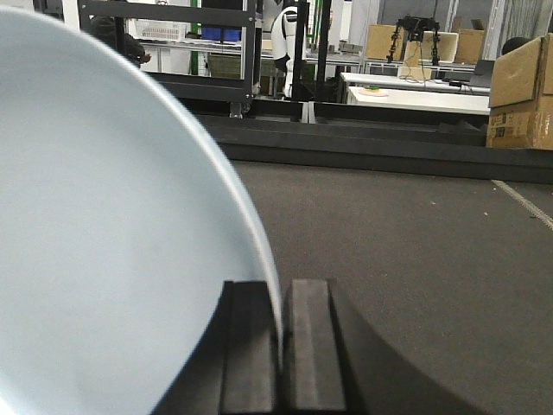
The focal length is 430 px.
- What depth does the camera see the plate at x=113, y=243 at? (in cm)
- About 15.5 centimetres from the camera.
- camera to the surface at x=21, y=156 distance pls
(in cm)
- That's 16.1 centimetres.
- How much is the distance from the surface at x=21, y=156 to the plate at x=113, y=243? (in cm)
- They're about 4.9 centimetres apart.
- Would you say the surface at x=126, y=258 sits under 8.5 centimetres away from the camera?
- no
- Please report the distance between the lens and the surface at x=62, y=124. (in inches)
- Its depth is about 6.0 inches.
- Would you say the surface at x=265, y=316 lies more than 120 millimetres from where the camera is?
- no
